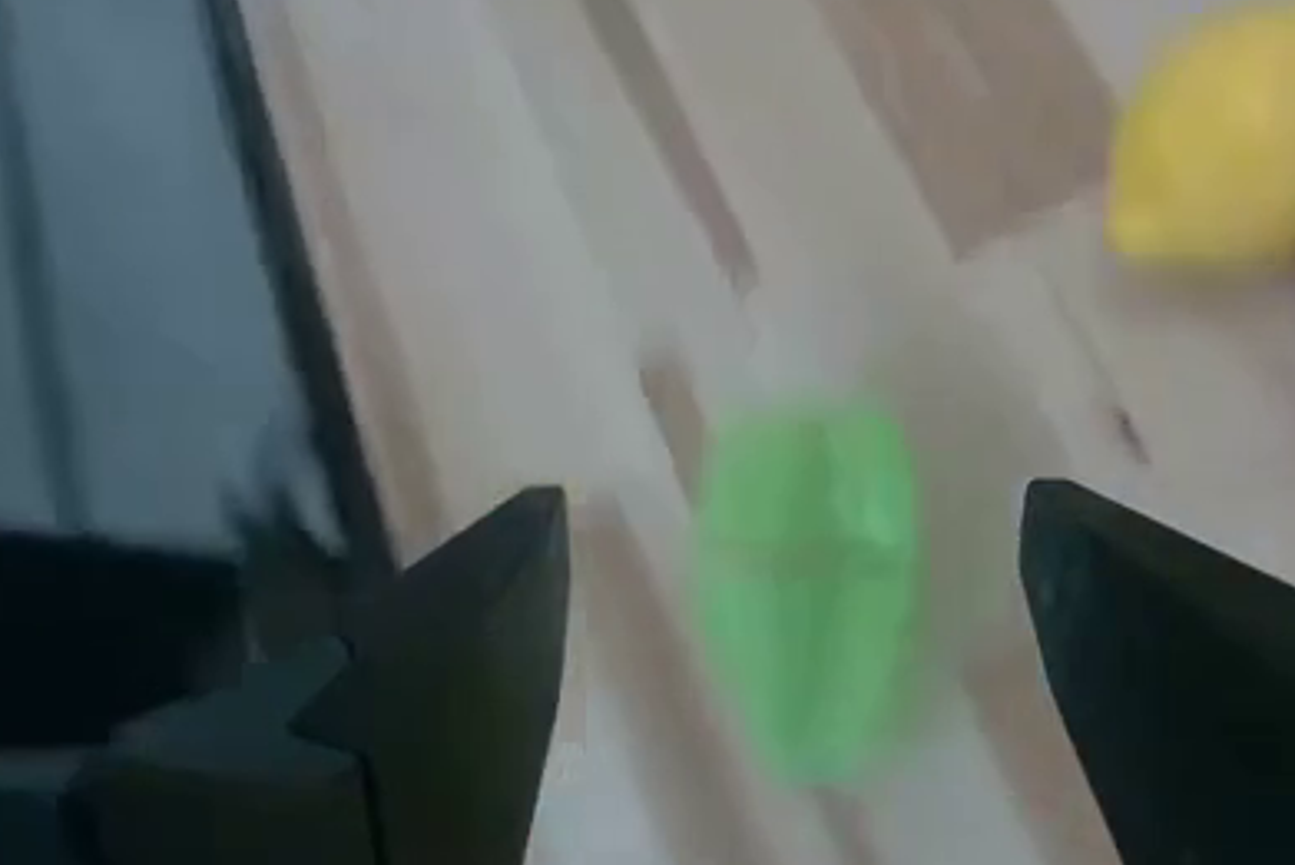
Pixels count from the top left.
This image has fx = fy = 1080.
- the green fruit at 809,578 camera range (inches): 8.3
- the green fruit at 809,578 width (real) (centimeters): 4.8
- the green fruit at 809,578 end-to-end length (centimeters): 8.1
